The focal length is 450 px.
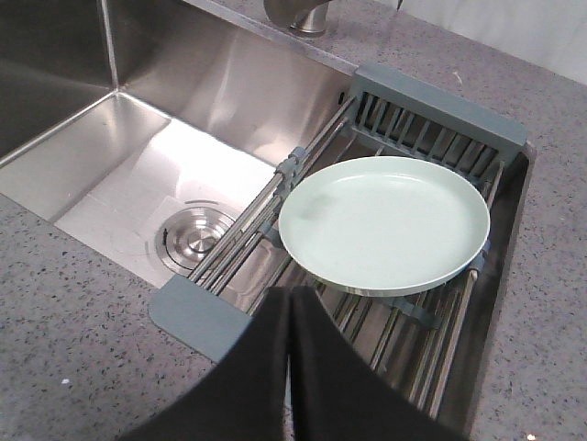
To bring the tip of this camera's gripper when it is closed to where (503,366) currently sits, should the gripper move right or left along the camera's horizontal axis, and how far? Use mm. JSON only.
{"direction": "right", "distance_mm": 137}

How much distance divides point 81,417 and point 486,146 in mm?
437

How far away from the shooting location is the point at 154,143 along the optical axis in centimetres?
66.4

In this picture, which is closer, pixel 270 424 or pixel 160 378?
pixel 270 424

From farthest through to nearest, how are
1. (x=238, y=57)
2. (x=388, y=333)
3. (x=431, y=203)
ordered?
(x=238, y=57), (x=431, y=203), (x=388, y=333)

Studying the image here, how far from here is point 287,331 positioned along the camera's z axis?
93 millimetres

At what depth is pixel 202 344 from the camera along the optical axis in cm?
27.0

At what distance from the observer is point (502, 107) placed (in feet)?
1.670

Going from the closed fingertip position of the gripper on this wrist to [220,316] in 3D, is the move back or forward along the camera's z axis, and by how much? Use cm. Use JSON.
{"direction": "forward", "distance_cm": 16.3}

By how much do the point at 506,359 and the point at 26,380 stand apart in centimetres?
28.8

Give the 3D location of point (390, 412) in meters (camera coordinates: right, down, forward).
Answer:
(0.014, 0.029, 0.065)

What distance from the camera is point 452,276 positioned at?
0.341m

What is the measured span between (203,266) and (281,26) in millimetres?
296

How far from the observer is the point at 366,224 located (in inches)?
16.73

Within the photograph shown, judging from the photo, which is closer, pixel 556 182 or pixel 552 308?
pixel 552 308

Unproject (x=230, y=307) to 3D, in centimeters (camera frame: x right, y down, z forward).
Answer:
(-4.0, 6.4, 28.9)

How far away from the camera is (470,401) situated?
28.2 cm

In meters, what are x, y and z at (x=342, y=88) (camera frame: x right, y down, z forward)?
(0.058, -0.138, 0.537)

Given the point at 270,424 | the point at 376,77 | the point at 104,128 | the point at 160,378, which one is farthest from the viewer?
the point at 104,128

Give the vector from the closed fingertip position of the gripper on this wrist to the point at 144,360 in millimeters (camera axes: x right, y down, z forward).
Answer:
(-86, 59, 143)

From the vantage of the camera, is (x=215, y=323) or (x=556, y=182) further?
(x=556, y=182)

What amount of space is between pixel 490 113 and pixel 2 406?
1.593 ft

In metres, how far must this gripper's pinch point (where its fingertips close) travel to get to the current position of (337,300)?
0.282

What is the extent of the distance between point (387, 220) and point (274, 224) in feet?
0.345

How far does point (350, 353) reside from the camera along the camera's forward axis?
0.278 feet

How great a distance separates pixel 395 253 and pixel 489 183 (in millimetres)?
162

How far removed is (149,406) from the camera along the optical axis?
245 millimetres
